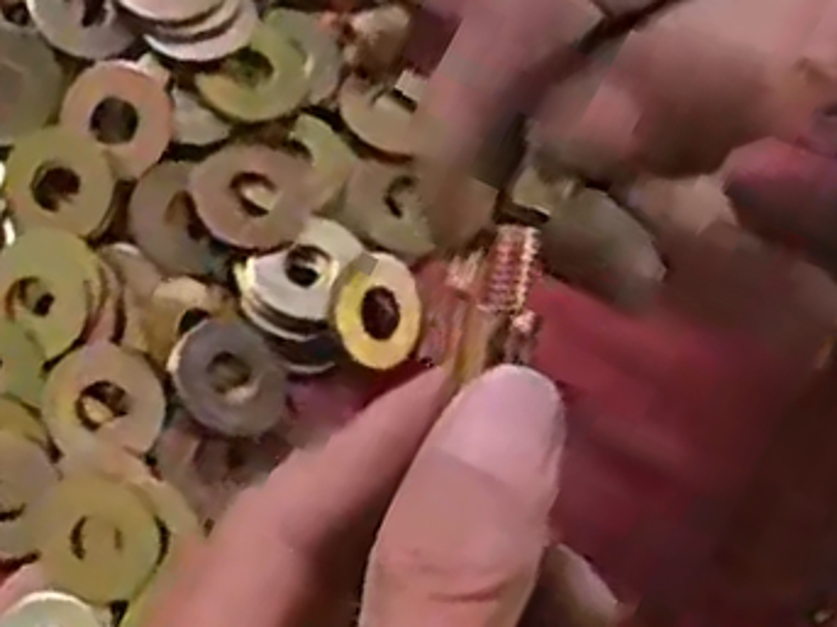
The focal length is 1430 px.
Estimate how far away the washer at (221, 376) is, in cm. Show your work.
Edges: (229, 314), (229, 437)
Physical size ≈ 2.5 cm
Apparent size = 437 - 314 = 123 px
Depth = focal length × physical size / apparent size = 1430 × 2.5 / 123 = 29.1 cm
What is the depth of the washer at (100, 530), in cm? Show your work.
Edges: (100, 474), (100, 604)
Physical size ≈ 2.6 cm
Apparent size = 604 - 474 = 130 px
Depth = focal length × physical size / apparent size = 1430 × 2.6 / 130 = 28.6 cm
